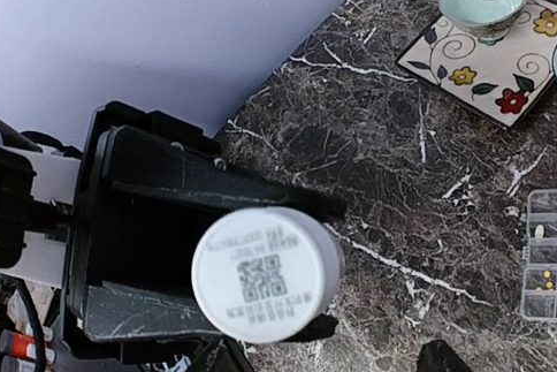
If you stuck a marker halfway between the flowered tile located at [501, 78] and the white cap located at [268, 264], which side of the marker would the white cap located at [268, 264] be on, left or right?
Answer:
Left.
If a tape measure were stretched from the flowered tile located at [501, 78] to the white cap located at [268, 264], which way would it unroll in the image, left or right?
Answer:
Left.
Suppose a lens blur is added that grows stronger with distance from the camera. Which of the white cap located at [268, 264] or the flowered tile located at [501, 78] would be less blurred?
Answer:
The white cap.
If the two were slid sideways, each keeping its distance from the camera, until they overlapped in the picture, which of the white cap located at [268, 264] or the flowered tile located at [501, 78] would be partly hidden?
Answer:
The flowered tile.
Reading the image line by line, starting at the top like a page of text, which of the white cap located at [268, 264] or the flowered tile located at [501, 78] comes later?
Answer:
The white cap.
